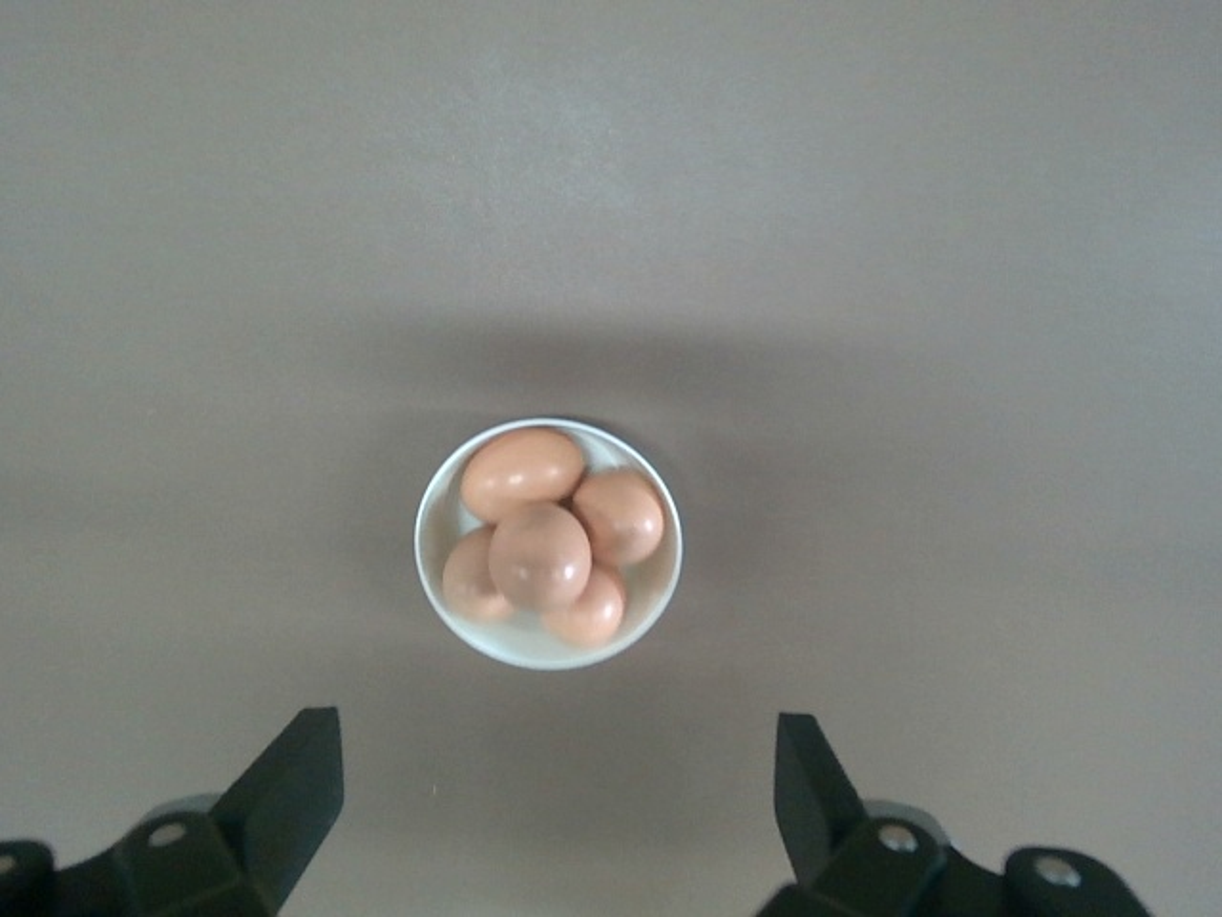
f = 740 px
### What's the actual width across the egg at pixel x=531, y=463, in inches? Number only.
1.3

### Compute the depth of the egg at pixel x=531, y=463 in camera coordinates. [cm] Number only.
32.8

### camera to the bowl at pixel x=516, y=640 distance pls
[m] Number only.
0.349

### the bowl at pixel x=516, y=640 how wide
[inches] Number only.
4.8

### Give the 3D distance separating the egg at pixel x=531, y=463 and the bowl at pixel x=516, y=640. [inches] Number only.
3.4

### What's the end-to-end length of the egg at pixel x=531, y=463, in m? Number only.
0.057

